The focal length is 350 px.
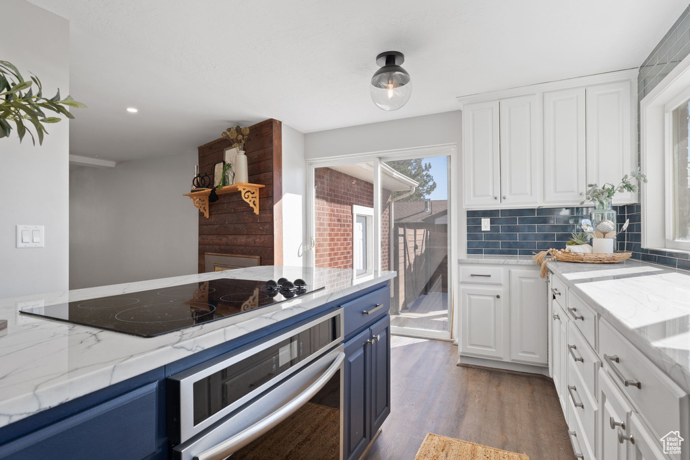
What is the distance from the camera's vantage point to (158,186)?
17.6 feet

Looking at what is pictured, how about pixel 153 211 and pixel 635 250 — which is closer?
pixel 635 250

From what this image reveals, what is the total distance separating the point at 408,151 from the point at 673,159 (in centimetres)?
210

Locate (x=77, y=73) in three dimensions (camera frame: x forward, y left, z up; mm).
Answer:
(2664, 2012, 1178)

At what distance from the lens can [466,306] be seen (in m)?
2.89

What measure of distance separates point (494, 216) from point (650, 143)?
3.92ft

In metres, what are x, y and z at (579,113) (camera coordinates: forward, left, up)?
(2.71, -1.80, 0.89)

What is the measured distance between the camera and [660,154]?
231cm

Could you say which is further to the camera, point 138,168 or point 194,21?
point 138,168

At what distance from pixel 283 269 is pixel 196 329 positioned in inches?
50.0

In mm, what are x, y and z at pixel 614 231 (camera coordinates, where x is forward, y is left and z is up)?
(2389, -1818, -9)

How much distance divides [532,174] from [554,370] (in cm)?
148

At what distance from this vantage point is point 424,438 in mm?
1889

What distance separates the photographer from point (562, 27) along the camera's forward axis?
2.07 metres

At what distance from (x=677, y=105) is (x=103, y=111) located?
181 inches

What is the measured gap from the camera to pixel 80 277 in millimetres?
6297

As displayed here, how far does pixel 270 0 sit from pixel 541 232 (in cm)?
271

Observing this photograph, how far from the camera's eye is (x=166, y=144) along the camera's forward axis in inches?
185

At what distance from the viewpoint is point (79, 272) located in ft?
20.7

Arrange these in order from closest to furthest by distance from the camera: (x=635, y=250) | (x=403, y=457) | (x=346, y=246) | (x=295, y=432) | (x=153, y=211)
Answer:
(x=295, y=432)
(x=403, y=457)
(x=635, y=250)
(x=346, y=246)
(x=153, y=211)

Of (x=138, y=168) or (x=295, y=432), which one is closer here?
(x=295, y=432)

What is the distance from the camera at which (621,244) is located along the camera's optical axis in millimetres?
2771

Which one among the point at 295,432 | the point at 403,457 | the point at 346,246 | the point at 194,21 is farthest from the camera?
the point at 346,246
